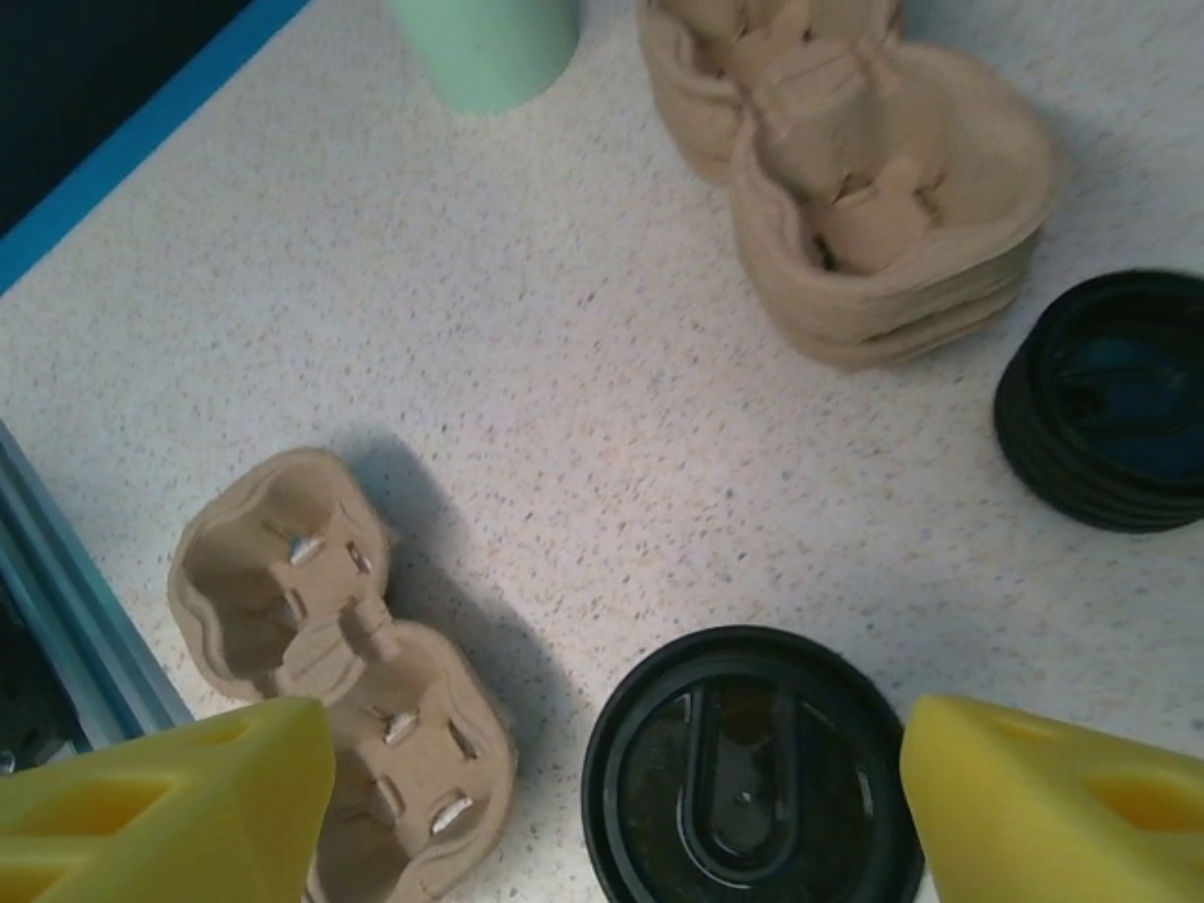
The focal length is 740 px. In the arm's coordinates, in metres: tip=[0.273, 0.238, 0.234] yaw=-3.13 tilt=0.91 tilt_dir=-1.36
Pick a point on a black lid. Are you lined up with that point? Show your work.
Black lid: pixel (1101, 394)
Where the gripper would land if lowered straight down: (717, 760)
Error right in the image ≈ 0.141 m
Error up in the image ≈ 0.125 m
Image right, in the arm's axes = (cos(yaw), sin(yaw)) = (cos(-3.13), sin(-3.13)) = (-1.000, -0.012)
Image up, in the arm's axes = (-sin(yaw), cos(yaw)) = (0.012, -1.000)
Move = error right * image right + error up * image up = 0.141 * (-1.000, -0.012) + 0.125 * (0.012, -1.000) = (-0.139, -0.127) m
New position = tip + move = (0.273, 0.238) + (-0.139, -0.127) = (0.134, 0.111) m
Length of the move = sqrt((-0.139)^2 + (-0.127)^2) = 0.188 m
Lined up (within 0.02 m)? 0.188 >= 0.02, so no
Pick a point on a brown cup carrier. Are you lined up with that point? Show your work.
Brown cup carrier: pixel (277, 582)
Where the gripper would land if lowered straight down: (717, 760)
Error right in the image ≈ -0.235 m
Error up in the image ≈ 0.091 m
Image right, in the arm's axes = (cos(yaw), sin(yaw)) = (cos(-3.13), sin(-3.13)) = (-1.000, -0.012)
Image up, in the arm's axes = (-sin(yaw), cos(yaw)) = (0.012, -1.000)
Move = error right * image right + error up * image up = -0.235 * (-1.000, -0.012) + 0.091 * (0.012, -1.000) = (0.236, -0.088) m
New position = tip + move = (0.273, 0.238) + (0.236, -0.088) = (0.509, 0.150) m
Length of the move = sqrt(0.236^2 + (-0.088)^2) = 0.252 m
Lined up (within 0.02 m)? 0.252 >= 0.02, so no
